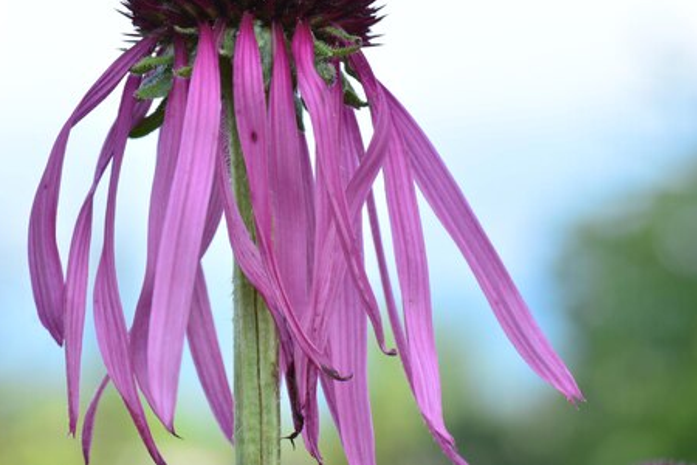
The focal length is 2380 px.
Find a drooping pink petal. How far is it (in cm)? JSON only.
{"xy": [185, 228], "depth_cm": 27.4}
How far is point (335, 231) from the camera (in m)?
0.28
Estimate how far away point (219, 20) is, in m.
0.30
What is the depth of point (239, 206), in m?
0.28
